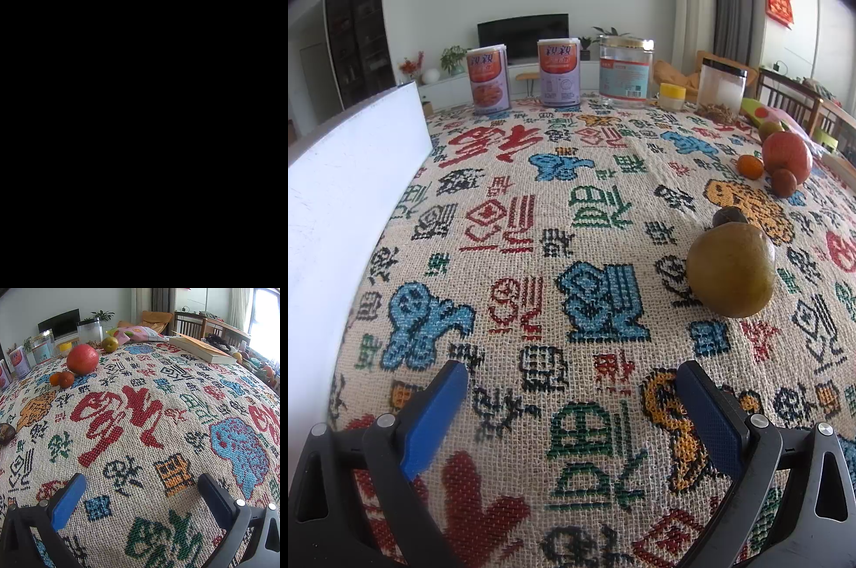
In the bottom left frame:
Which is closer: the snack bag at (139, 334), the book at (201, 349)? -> the book
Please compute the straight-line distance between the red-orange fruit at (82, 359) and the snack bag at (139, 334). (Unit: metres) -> 0.266 m
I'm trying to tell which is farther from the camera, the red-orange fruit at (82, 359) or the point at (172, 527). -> the red-orange fruit at (82, 359)
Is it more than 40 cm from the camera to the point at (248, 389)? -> no
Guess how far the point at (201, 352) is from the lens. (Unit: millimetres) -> 296 mm
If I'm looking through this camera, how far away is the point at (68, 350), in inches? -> 14.0 in
